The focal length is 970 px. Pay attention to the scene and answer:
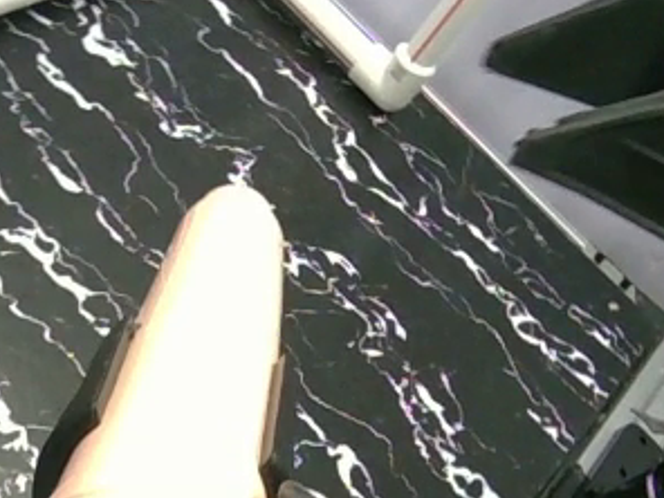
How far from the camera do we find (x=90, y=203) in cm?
58.6

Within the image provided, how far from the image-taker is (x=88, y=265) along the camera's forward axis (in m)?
0.558

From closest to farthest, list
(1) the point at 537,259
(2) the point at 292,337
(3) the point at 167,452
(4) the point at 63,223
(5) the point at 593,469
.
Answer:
(3) the point at 167,452, (4) the point at 63,223, (2) the point at 292,337, (5) the point at 593,469, (1) the point at 537,259

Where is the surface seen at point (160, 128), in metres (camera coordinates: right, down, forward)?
(-0.116, -0.080, 0.657)

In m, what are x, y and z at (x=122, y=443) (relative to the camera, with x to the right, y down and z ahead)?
(-0.030, 0.028, 0.137)

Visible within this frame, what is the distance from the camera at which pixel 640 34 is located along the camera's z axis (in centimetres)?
45.7

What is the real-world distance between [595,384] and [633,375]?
0.124ft

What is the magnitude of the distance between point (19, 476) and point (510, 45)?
11.84 inches

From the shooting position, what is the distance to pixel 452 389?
2.168 ft

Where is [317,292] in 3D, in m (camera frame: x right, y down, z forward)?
(-0.011, 0.029, 0.645)

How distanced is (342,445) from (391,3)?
1.463 feet

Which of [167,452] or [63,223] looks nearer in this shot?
[167,452]

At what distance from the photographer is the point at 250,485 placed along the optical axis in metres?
0.139

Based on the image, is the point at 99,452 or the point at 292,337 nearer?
the point at 99,452

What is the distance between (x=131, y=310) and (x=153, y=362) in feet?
1.323

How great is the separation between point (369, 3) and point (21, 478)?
57.6cm

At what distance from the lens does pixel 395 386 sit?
2.075 feet

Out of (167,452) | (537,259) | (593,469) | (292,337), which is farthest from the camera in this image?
(537,259)

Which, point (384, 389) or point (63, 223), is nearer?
point (63, 223)

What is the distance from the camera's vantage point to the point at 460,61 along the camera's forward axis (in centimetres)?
86.9

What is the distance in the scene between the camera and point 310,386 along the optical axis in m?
0.594

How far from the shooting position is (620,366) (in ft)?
2.522

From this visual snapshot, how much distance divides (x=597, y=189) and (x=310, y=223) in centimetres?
31.4
